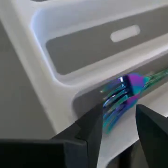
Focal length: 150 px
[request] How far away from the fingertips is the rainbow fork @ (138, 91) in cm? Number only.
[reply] 6.6
